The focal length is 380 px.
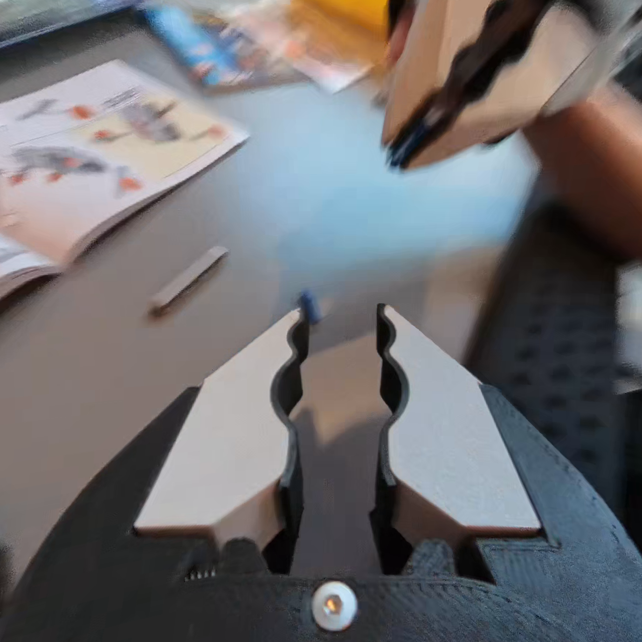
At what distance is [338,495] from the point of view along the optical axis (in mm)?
179

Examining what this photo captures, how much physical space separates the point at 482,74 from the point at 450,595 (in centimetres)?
20.8

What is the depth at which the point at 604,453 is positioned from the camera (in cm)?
19.7

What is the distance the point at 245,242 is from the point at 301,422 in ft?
0.424

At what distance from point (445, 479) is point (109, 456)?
16.1 cm

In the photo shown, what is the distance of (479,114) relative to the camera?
13.7cm

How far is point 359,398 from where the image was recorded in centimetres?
21.1

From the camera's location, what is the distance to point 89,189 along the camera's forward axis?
0.798ft

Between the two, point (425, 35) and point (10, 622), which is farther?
point (425, 35)

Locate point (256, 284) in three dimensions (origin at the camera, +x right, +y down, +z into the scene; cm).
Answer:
(-3.9, -2.1, 24.1)

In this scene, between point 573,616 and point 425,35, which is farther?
point 425,35

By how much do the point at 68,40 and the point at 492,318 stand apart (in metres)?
0.403

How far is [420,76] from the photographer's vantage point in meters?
0.132

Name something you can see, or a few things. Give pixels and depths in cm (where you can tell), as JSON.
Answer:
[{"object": "grey beam", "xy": [188, 280], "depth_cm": 22.4}, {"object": "open instruction booklet", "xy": [58, 157], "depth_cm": 25.4}, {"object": "loose blue pin", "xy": [311, 304]}, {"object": "grey table", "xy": [43, 381], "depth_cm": 18.5}]

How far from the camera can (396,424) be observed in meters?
0.080

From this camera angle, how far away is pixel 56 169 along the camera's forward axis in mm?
247

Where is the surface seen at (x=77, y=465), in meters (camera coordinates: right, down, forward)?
(-0.106, 0.064, 0.168)

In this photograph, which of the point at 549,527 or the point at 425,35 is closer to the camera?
the point at 549,527
